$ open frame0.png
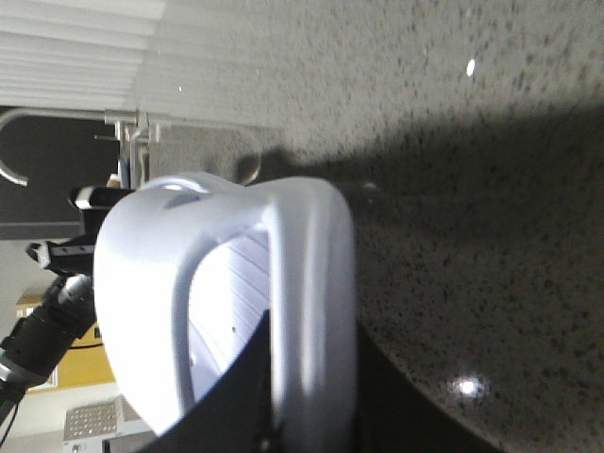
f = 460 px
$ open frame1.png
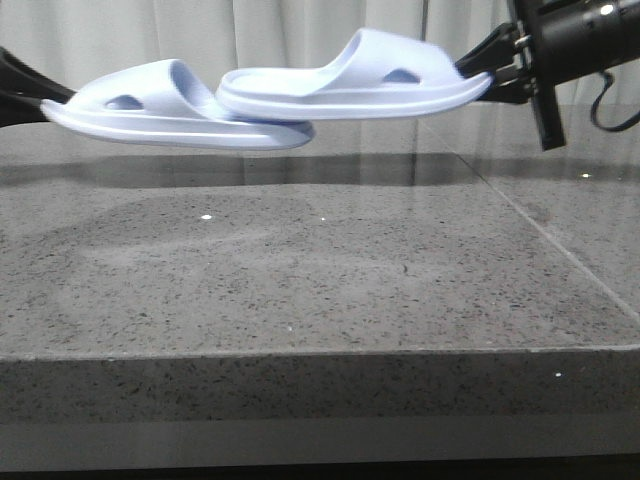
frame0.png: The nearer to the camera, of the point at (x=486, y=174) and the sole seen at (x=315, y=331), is the sole seen at (x=315, y=331).
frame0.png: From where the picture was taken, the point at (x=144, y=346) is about 0.15 metres away.
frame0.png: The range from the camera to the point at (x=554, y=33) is 0.14 metres.
